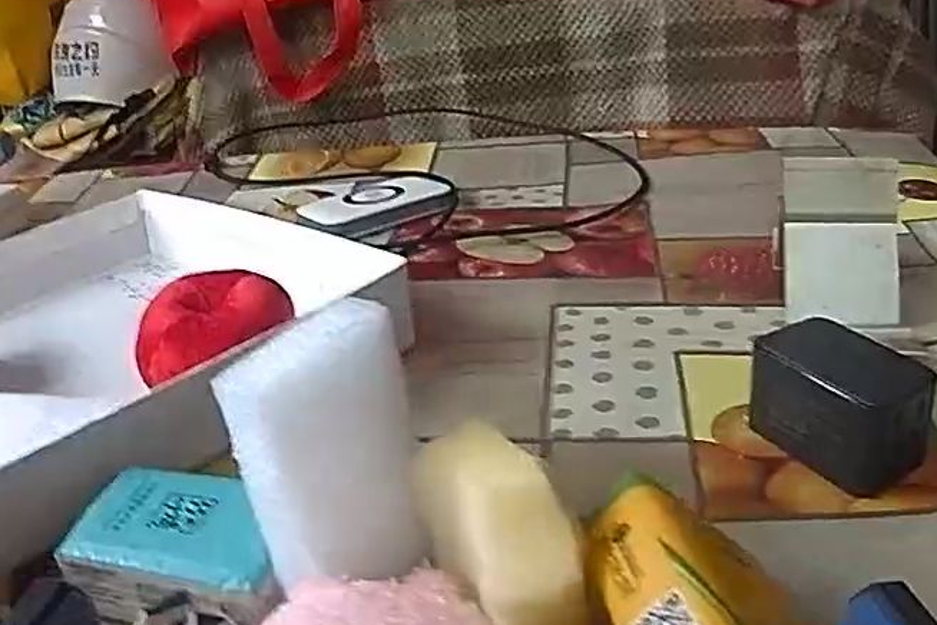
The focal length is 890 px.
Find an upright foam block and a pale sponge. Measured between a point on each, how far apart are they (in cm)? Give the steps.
Upright foam block: pixel (324, 436), depth ~ 21.5 cm
Pale sponge: pixel (503, 544), depth ~ 19.9 cm
Difference in the image plane ~ 4.9 cm
Depth difference = 21.5 - 19.9 = 1.6 cm
Total distance = sqrt(difference in the image plane**2 + depth difference**2) = sqrt(4.9**2 + 1.6**2) = 5.2 cm
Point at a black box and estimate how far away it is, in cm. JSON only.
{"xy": [840, 400], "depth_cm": 27.6}
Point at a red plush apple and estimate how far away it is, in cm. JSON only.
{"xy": [209, 321], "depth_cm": 33.8}
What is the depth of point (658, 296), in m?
0.438
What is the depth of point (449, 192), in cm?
58.1
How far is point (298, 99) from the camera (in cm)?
82.8
